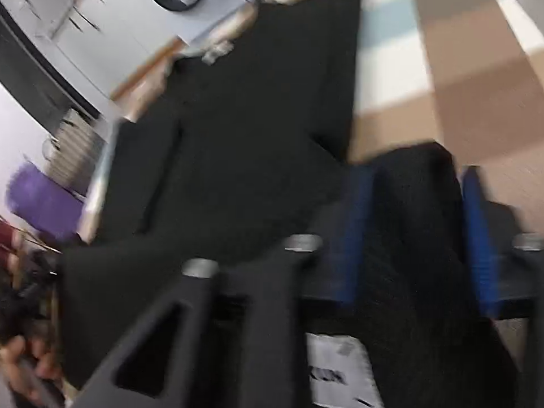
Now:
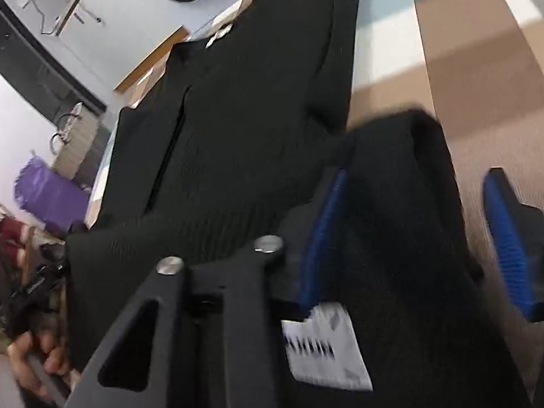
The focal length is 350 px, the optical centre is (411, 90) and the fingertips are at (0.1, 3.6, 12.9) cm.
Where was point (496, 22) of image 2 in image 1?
[503, 49]
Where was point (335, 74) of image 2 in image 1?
[339, 99]
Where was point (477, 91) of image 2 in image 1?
[485, 119]
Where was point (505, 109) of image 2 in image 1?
[513, 138]
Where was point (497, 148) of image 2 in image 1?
[505, 177]
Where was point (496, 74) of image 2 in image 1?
[504, 103]
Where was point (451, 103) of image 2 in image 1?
[459, 131]
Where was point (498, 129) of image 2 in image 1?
[506, 158]
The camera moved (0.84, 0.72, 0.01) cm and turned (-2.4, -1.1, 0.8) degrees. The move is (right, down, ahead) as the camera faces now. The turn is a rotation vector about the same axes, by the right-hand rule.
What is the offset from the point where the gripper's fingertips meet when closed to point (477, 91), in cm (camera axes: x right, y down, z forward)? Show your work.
Same point in image 1: (485, 119)
Lens distortion: small
With the camera's turn undone = (485, 119) rotated by (2.4, 1.1, -0.8) degrees = (492, 103)
Shift in x = 492 - 477 = 15 px
Pixels from centre = 492 - 411 = 81 px
Depth = (focal length · move right - pixels from centre · move ahead) / shift = (350 · 0.84 - 81 · 0.01) / 15 = (294 - 0.81) / 15 = 293.19 / 15 = 19.5 cm
Right of the camera = (x - centre x) · depth / focal length = (477 - 411) · 19.5 / 350 = 3.7 cm
Down from the camera = (y - centre y) · depth / focal length = (91 - 90) · 19.5 / 350 = 0.1 cm
Offset = (right, down, depth) - fingertips = (3.7, 0.1, 19.5) - (0.1, 3.6, 12.9) = (3.6, -3.5, 6.6) cm
Between the fingers? no
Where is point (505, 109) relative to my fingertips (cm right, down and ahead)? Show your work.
Same point in image 1: (513, 138)
Lens distortion: too large to triangulate
Depth by eye ≈ 18.0 cm
Right of the camera ≈ 5.0 cm
Down from the camera ≈ 1.0 cm
Offset = (right, down, depth) - fingertips = (5.0, 1.0, 18.0) - (0.1, 3.6, 12.9) = (4.9, -2.6, 5.1) cm
Between the fingers? no
